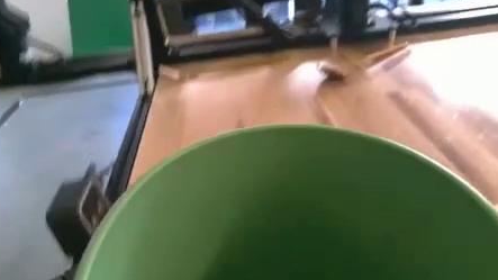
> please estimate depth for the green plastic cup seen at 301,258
~113 millimeters
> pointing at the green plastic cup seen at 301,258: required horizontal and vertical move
right by 2 millimeters, then down by 7 millimeters
